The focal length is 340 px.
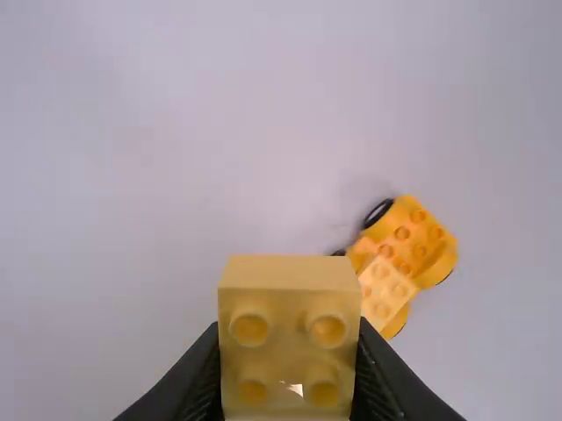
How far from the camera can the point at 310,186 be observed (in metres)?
0.243

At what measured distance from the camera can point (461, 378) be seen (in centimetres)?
23.9

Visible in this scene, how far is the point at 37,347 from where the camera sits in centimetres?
22.2

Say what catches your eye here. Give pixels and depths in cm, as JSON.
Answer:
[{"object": "yellow block", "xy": [290, 338], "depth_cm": 8.0}]

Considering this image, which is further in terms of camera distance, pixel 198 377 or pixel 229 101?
pixel 229 101

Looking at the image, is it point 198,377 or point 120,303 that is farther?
point 120,303

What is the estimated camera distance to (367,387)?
0.072 meters

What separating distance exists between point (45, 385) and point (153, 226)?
4.82 inches

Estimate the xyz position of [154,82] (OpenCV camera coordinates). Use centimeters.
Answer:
(-9.6, -9.4, 24.3)

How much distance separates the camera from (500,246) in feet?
0.816

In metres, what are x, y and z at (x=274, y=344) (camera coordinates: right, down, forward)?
(-0.003, 0.030, 0.080)

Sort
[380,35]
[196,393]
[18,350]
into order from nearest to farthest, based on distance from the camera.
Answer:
1. [196,393]
2. [18,350]
3. [380,35]

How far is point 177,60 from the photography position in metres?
0.245

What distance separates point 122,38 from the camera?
0.244 meters

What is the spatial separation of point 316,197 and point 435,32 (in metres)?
0.159

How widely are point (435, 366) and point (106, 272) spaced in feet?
0.773

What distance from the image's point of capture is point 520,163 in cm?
25.6

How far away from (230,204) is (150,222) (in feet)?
0.182
